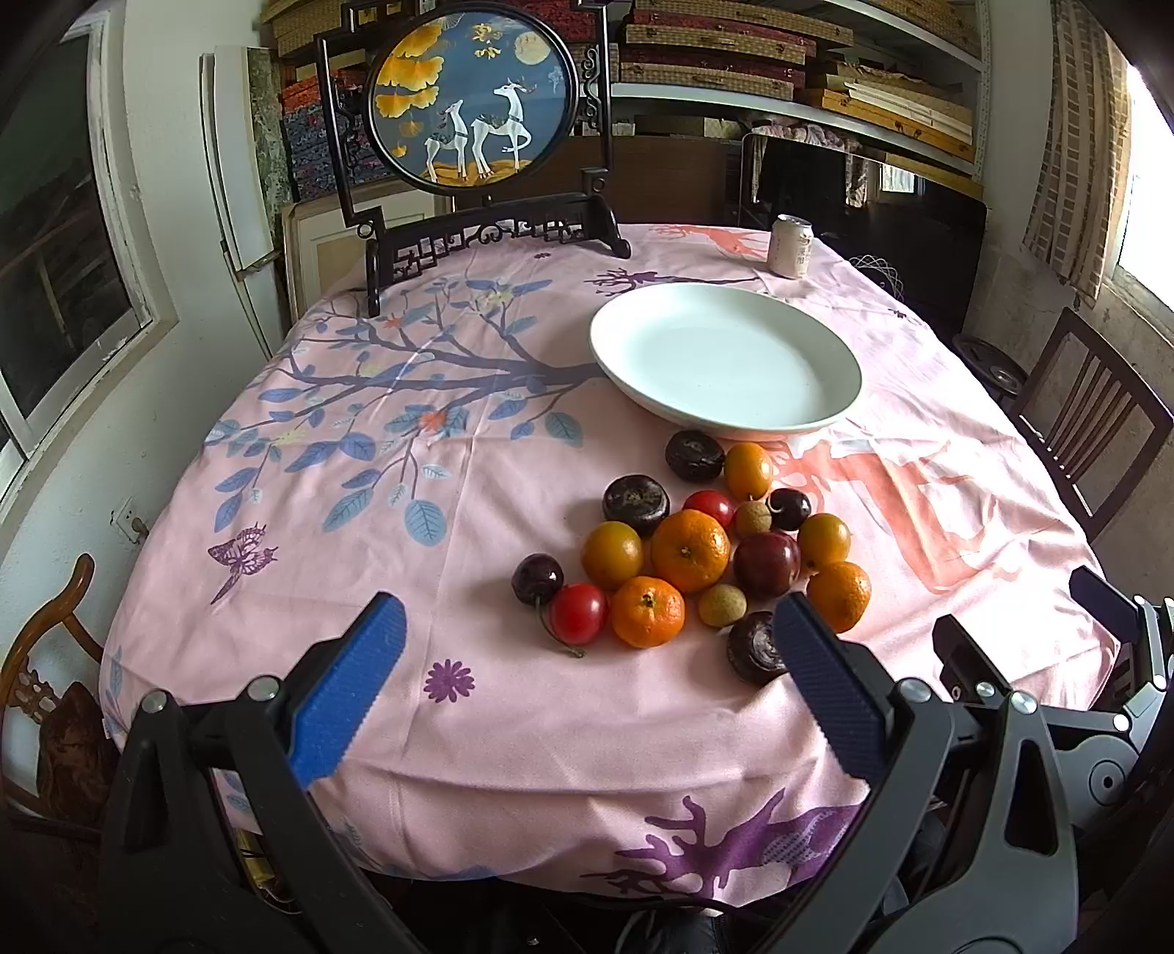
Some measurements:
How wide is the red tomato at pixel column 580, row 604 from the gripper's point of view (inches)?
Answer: Approximately 1.1 in.
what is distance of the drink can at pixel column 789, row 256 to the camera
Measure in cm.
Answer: Approximately 56.3 cm.
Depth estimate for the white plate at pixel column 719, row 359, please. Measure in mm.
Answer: Approximately 407 mm.
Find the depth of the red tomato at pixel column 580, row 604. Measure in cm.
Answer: Approximately 21.6 cm.
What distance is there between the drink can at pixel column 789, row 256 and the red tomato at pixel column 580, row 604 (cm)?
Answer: Approximately 59.1 cm.
